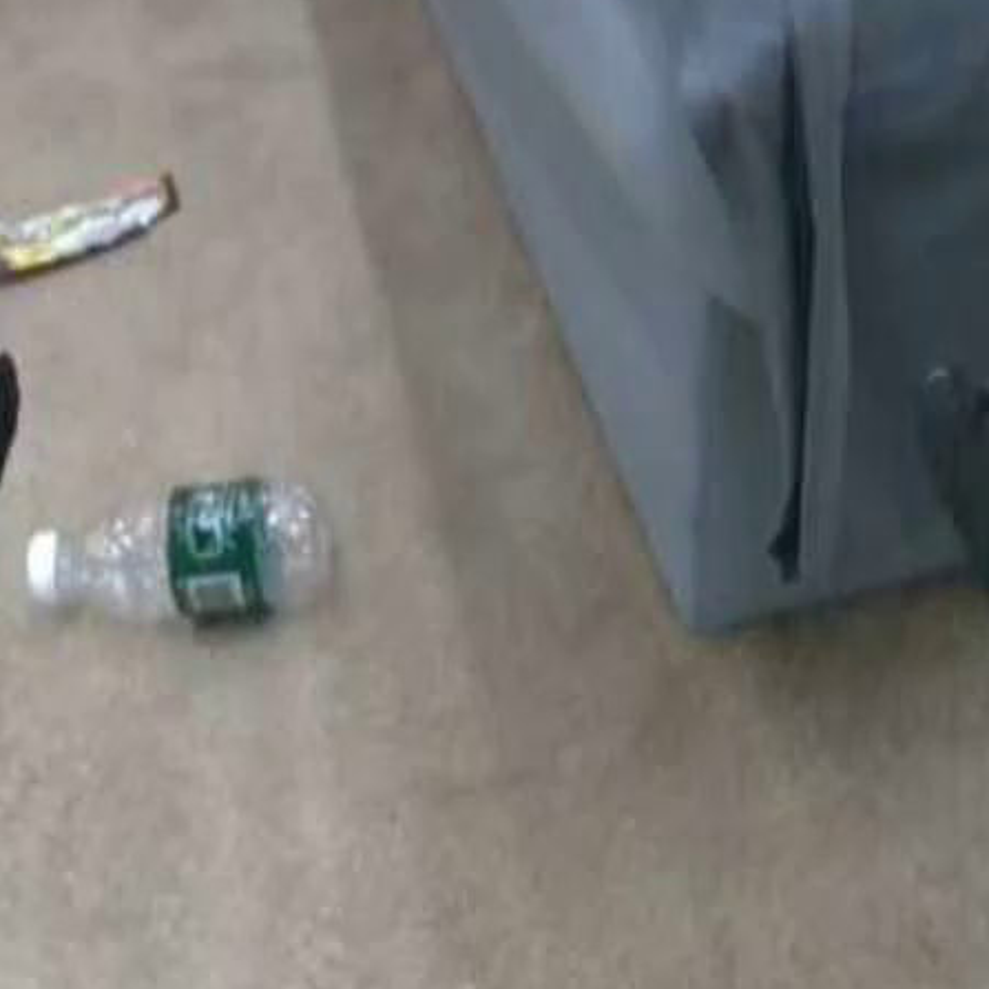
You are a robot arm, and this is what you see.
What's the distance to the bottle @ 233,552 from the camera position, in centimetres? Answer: approx. 61.4 centimetres
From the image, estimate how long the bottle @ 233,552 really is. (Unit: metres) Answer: approx. 0.181 metres
